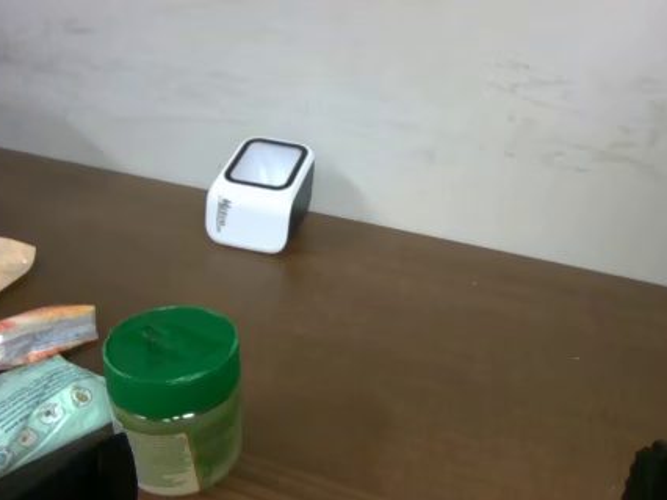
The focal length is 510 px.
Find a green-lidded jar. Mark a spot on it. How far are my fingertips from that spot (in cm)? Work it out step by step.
Where the fingertips would meet: at (373, 467), depth: about 9.5 cm
Green-lidded jar: at (171, 347), depth: about 25.8 cm
Forward = object depth - fingertip depth = 25.8 - 9.5 = 16.3 cm
Right of the fingertips: about -10.3 cm
Down from the fingertips: about -0.1 cm
Distance = sqrt(forward^2 + right^2 + down^2) = sqrt(16.3^2 + (-10.3)^2 + (-0.1)^2) = 19.3 cm
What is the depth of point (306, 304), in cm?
46.6
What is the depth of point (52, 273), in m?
0.46
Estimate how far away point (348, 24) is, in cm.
54.5
